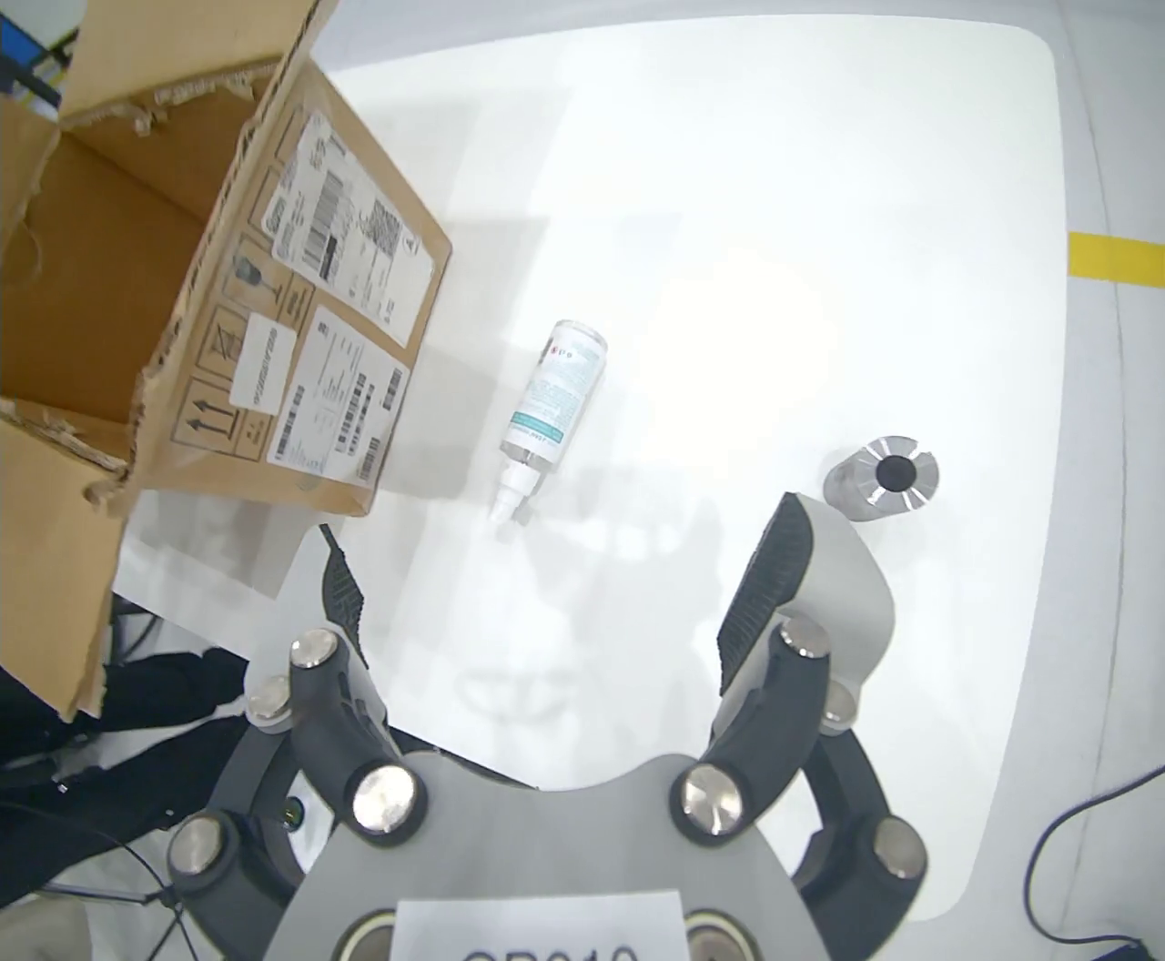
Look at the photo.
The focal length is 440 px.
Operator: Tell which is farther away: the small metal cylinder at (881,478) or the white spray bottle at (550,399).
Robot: the white spray bottle
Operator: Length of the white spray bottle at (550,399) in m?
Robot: ~0.143 metres
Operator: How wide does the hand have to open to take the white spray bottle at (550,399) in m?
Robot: ~0.041 metres
